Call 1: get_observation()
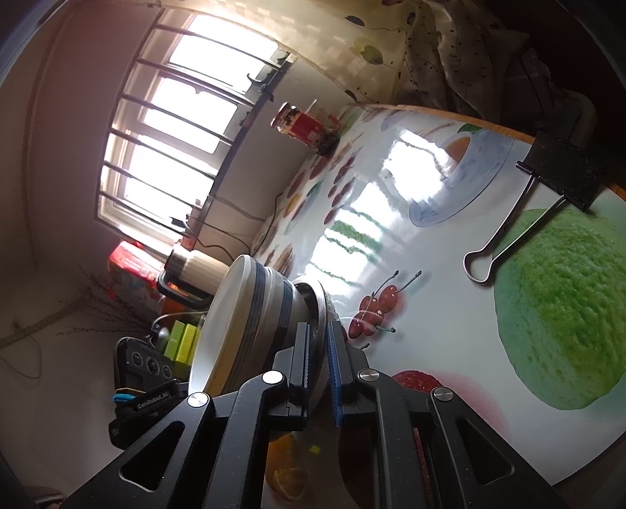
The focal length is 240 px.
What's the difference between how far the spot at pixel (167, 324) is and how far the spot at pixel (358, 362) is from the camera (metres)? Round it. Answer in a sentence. The offset in depth of the spot at pixel (167, 324) relative to the spot at pixel (358, 362) is 0.70 m.
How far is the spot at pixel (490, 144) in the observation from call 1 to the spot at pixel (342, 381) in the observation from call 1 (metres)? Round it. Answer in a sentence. The segment joining the spot at pixel (490, 144) in the observation from call 1 and the spot at pixel (342, 381) in the observation from call 1 has a length of 0.16 m.
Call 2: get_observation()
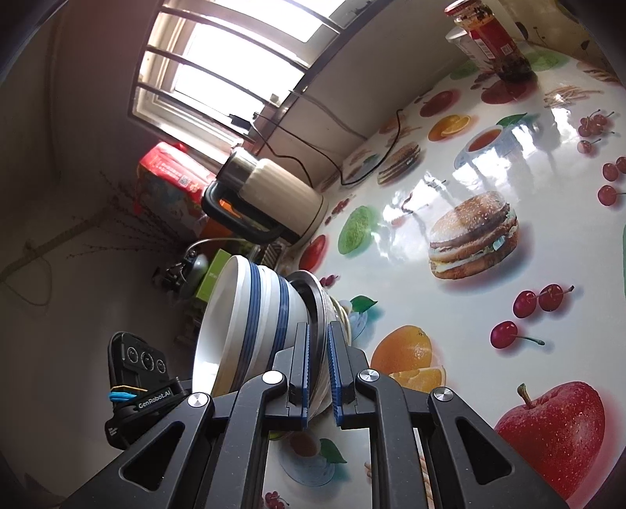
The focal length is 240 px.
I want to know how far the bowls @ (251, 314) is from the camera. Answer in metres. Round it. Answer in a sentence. The camera depth at the bowls @ (251, 314) is 0.12 m.
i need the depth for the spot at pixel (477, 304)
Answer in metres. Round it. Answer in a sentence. The z-distance from the camera to the spot at pixel (477, 304) is 0.15 m.
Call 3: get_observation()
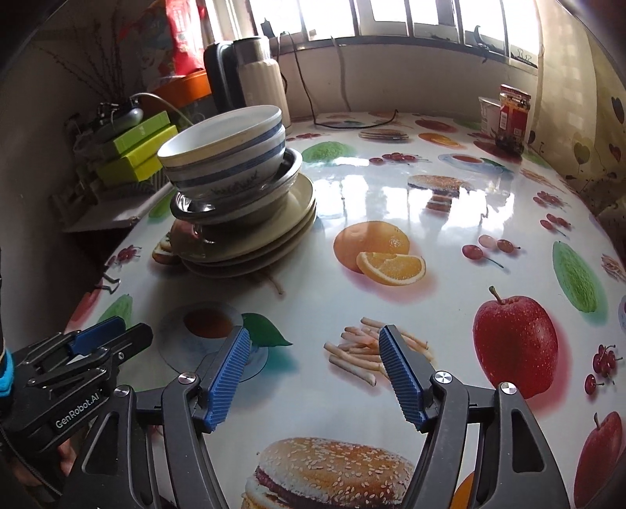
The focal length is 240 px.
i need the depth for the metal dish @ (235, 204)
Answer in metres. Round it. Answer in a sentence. The camera is separated from the metal dish @ (235, 204) by 0.17 m.
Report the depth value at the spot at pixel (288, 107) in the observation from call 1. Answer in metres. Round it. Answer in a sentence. The spot at pixel (288, 107) in the observation from call 1 appears at a camera distance of 0.40 m.
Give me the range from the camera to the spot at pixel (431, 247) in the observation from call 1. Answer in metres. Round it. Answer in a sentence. The spot at pixel (431, 247) in the observation from call 1 lies at roughly 0.13 m from the camera.
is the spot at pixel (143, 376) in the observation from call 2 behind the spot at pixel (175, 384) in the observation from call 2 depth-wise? yes
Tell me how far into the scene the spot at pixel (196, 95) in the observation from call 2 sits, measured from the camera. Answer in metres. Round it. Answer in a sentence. The camera sees the spot at pixel (196, 95) in the observation from call 2 at a depth of 0.56 m.
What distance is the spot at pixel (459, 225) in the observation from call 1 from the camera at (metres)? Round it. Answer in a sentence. The estimated depth of the spot at pixel (459, 225) in the observation from call 1 from the camera is 0.12 m.
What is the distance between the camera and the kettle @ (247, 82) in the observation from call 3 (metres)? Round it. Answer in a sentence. The depth of the kettle @ (247, 82) in the observation from call 3 is 0.34 m.
